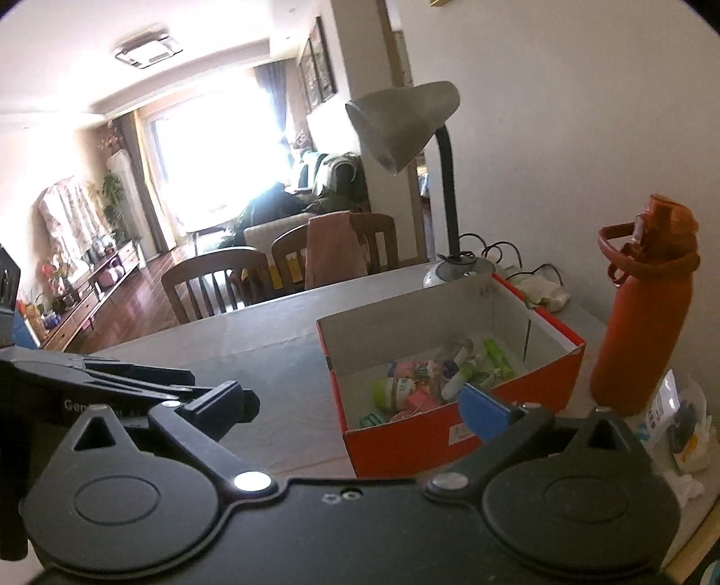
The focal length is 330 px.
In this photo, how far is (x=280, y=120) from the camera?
13.337ft

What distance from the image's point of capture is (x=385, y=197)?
2.124 meters

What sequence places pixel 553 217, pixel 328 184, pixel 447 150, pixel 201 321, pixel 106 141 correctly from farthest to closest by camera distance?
pixel 106 141 > pixel 328 184 > pixel 201 321 > pixel 553 217 > pixel 447 150

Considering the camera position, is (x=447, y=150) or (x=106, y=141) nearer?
(x=447, y=150)

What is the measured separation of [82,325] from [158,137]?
301.6cm

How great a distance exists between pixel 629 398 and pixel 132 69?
14.627ft

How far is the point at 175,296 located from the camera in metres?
1.121

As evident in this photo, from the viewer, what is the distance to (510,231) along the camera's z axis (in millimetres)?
761

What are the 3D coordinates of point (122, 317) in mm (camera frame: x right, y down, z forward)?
(-2397, 113, 2894)

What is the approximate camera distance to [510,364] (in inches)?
17.23

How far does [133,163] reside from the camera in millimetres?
3704

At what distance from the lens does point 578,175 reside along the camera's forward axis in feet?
1.567

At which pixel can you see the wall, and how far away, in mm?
[573,180], 492 mm

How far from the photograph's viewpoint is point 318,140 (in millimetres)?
3699

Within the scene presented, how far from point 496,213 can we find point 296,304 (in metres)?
0.556

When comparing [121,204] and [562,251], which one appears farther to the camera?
[121,204]

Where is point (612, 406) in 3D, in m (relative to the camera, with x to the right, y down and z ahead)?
(0.317, 0.121, 0.305)

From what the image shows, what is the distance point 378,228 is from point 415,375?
2.663 feet
